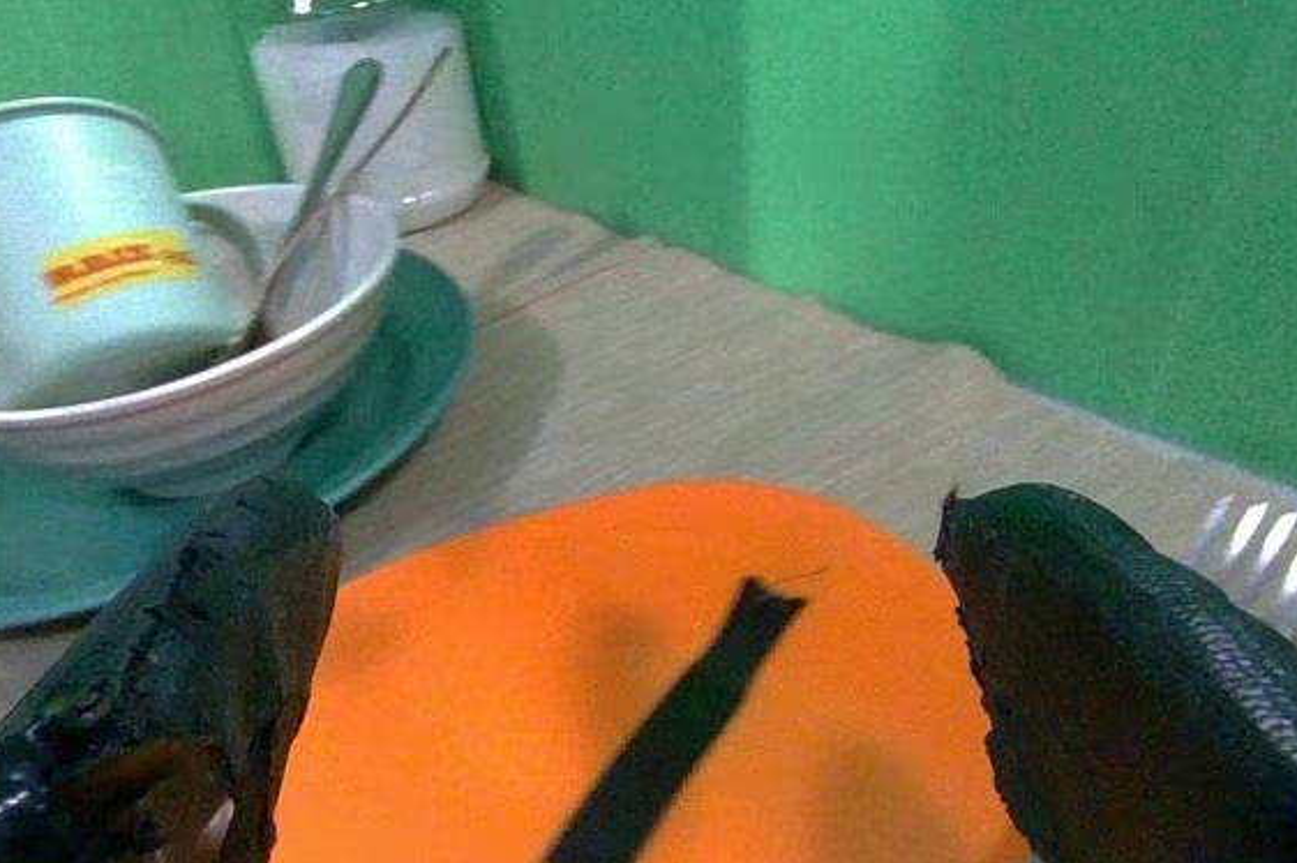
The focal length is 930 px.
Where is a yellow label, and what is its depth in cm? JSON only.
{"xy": [141, 257], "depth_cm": 26.5}
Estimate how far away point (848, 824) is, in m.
0.19
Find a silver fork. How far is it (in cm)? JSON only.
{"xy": [1254, 550], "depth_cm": 23.7}
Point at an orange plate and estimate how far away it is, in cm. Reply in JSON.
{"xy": [834, 850], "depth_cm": 18.4}
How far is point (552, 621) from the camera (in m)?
0.24
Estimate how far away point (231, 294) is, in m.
0.29
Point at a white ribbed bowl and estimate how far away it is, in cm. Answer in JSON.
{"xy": [218, 425], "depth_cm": 24.4}
